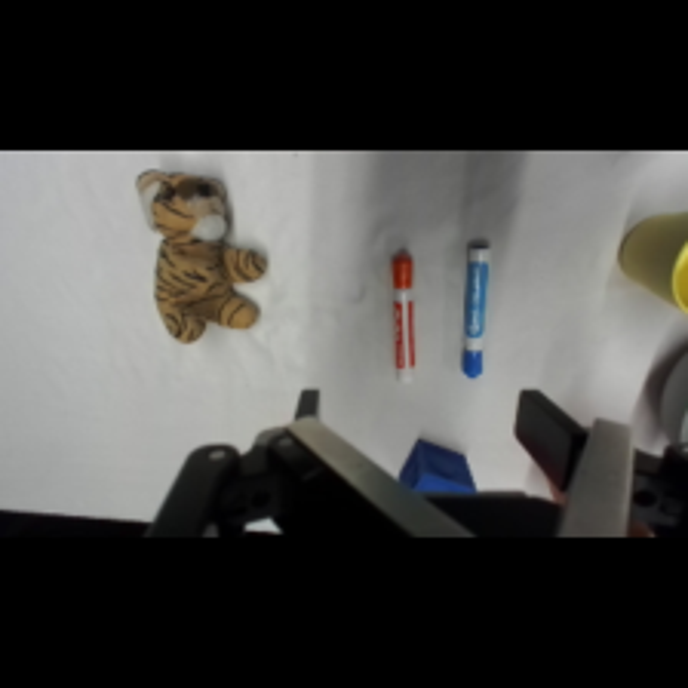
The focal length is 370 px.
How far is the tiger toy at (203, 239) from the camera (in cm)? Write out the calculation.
True span ~ 13.3 cm
Opposite edges: (193, 175), (218, 323)
Span in pixels = sqrt((218 - 193)**2 + (323 - 175)**2) = 150 px
Distance = focal length * true span / span in pixels = 370 * 13.3 / 150 = 32.8 cm
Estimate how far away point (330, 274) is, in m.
0.357
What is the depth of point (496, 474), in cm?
42.7
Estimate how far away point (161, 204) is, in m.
0.297
